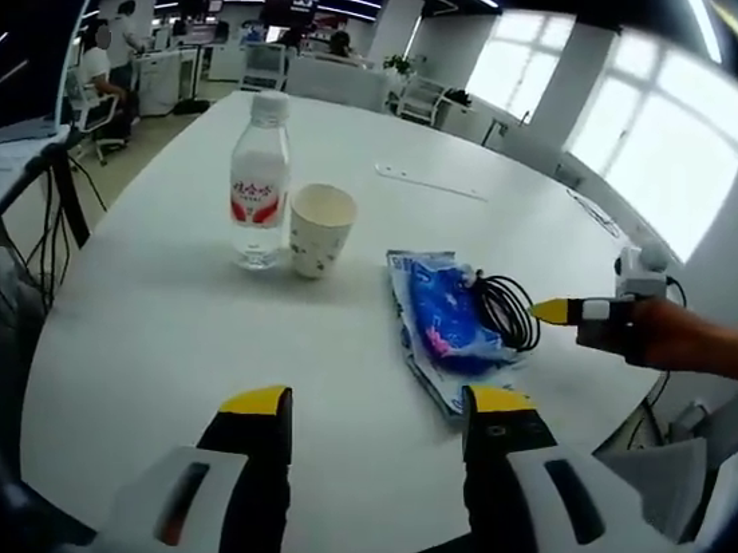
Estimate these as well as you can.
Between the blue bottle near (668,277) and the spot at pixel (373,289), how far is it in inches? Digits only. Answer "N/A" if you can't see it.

N/A

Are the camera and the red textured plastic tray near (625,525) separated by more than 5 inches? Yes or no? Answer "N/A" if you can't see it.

N/A

Give a pixel on the round white table, and its distance along the optical axis in inches. Answer "N/A" if you can't see it.

(142,335), 7.5 inches

Point to the paper cup, then give the depth in inches. Answer "N/A" if you can't see it.

(320,229), 9.6 inches

Give the pixel coordinates of a thin pale strip. Answer "N/A" if you can't see it.

(430,181)

